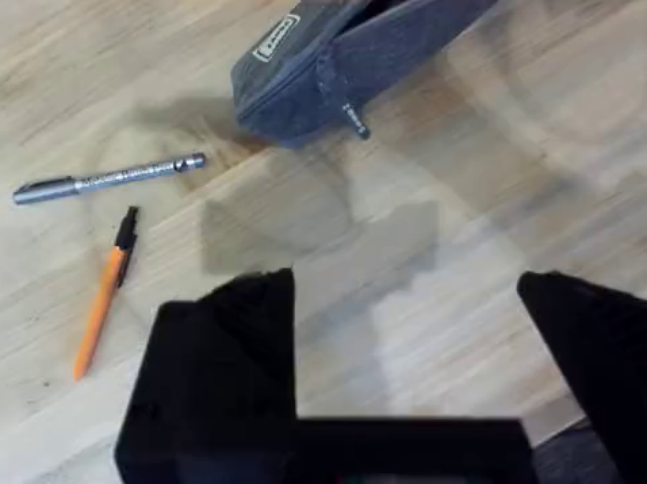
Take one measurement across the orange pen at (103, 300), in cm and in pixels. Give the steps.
Real size ≈ 14.6 cm
Endpoints: (75, 380), (137, 209)
Size in the image = sqrt((137 - 75)^2 + (380 - 209)^2) = 182 px
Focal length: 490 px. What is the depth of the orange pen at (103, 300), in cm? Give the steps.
Distance = focal length * real size / size in the image = 490 * 14.6 / 182 = 39.3 cm
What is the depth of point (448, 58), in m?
0.393
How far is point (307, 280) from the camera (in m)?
0.407
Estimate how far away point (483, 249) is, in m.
0.422
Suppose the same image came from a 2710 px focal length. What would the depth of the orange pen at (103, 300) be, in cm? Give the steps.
Distance = focal length * real size / size in the image = 2710 * 14.6 / 182 = 217.4 cm
